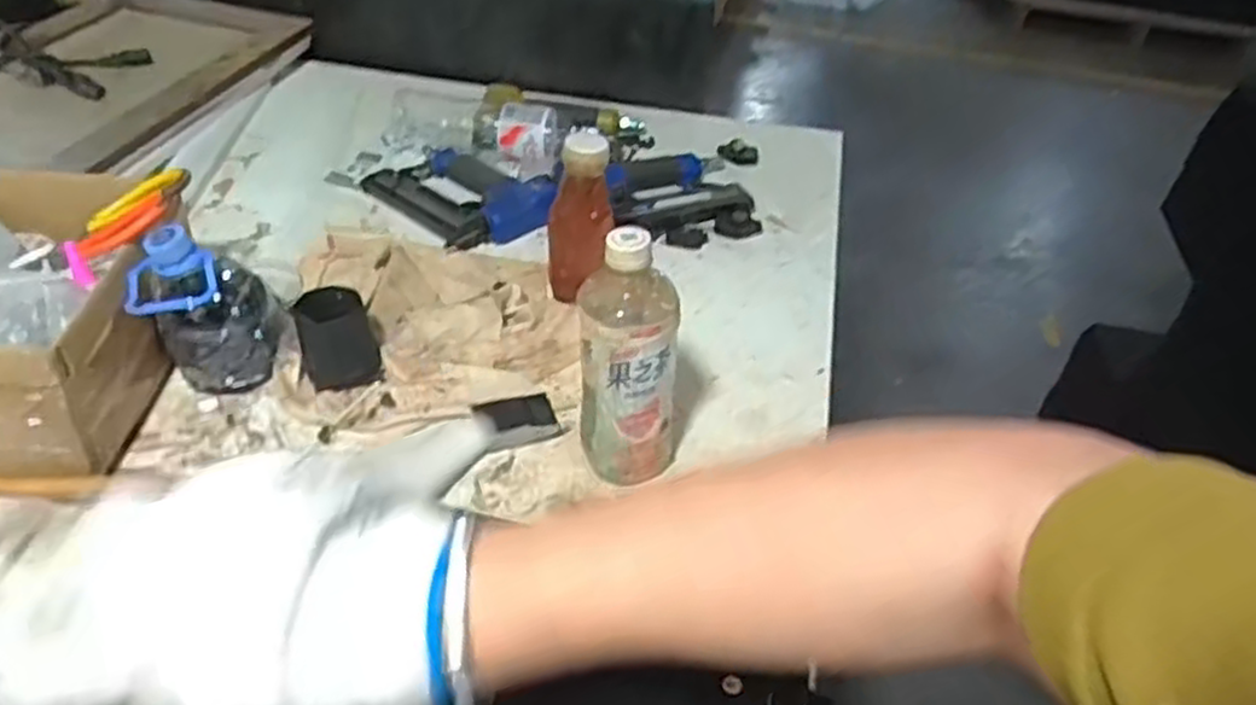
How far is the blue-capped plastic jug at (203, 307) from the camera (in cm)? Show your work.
Edge pixels: (145, 236), (268, 381)
True size ≈ 15.1 cm
Apparent size = sqrt((268 - 145)^2 + (381 - 236)^2) = 190 px
Focal length ≈ 890 px
Depth = focal length * true size / apparent size = 890 * 15.1 / 190 = 70.7 cm
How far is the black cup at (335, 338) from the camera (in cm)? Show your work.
Edge pixels: (326, 286), (346, 389)
True size ≈ 8.8 cm
Apparent size = sqrt((346 - 326)^2 + (389 - 286)^2) = 105 px
Depth = focal length * true size / apparent size = 890 * 8.8 / 105 = 74.6 cm
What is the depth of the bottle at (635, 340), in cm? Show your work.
Edge pixels: (627, 225), (634, 485)
True size ≈ 18.6 cm
Apparent size = sqrt((634 - 627)^2 + (485 - 225)^2) = 260 px
Depth = focal length * true size / apparent size = 890 * 18.6 / 260 = 63.7 cm
